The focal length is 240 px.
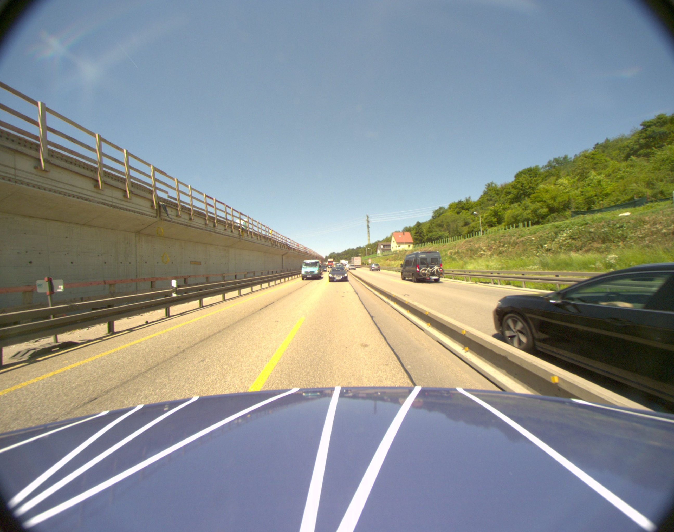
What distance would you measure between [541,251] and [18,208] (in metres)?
38.0

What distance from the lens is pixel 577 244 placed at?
23867 mm

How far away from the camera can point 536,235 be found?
30.1 m

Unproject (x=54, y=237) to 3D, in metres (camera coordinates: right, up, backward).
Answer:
(-9.74, 1.06, -8.13)

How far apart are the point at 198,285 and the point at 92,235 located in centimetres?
509

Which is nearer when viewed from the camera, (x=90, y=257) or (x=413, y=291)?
(x=90, y=257)

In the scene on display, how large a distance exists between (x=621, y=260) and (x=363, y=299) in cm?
2155

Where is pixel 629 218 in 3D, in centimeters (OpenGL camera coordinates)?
(2813, 487, -2283)

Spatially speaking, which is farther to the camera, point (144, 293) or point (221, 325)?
point (144, 293)

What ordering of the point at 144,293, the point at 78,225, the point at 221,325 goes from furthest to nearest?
the point at 144,293
the point at 78,225
the point at 221,325

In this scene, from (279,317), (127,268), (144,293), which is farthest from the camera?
(144,293)

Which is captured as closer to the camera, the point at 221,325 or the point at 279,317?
the point at 221,325

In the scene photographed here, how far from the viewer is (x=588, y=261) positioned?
65.4 ft

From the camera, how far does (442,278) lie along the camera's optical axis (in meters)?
16.4

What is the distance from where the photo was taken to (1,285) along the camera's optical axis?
6791 mm

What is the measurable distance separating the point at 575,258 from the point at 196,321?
2918 centimetres

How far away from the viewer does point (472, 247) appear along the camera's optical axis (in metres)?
40.4

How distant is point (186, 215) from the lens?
13.5 metres

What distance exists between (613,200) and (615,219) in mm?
24216

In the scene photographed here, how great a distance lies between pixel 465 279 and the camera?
61.9 ft

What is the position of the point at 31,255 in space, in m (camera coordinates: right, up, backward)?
(-9.69, 0.41, -7.47)

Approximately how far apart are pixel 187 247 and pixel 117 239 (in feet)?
15.5

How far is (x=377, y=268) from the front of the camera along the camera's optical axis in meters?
47.7
